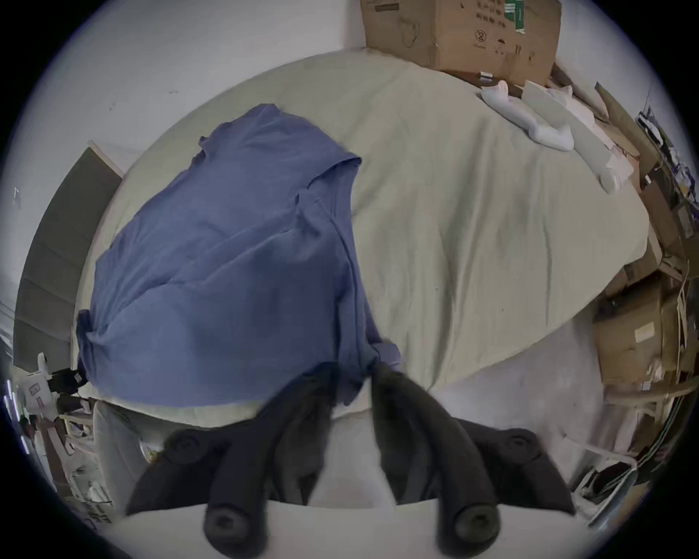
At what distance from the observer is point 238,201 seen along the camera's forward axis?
18.8 centimetres

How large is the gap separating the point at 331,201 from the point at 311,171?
53 millimetres

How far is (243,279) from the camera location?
0.538 feet

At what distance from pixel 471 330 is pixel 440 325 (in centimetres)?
2.4

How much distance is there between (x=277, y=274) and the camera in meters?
0.161

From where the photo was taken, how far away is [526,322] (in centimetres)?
12.2

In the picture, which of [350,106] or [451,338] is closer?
[451,338]

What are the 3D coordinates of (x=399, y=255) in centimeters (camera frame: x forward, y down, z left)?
(15.4, -1.9, -3.8)

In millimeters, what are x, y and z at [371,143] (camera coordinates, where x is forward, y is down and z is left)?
(208, -161, -26)

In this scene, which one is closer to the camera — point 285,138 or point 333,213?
point 333,213

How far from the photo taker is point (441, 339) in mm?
130

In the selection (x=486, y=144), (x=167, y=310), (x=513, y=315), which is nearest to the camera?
(x=513, y=315)

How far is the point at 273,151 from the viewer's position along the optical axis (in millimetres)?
215

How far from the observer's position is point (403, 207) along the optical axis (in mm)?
169

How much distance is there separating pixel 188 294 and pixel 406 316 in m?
0.200

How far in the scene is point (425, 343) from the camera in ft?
0.429

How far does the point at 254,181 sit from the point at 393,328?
0.205 metres

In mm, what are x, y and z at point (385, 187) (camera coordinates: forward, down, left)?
(179, -86, -34)

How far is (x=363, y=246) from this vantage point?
0.526ft

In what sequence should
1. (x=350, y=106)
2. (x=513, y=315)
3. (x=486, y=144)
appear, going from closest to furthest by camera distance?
(x=513, y=315), (x=486, y=144), (x=350, y=106)

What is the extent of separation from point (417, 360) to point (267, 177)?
22.7cm

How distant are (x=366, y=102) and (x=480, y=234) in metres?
0.280

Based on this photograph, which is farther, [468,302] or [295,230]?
[295,230]
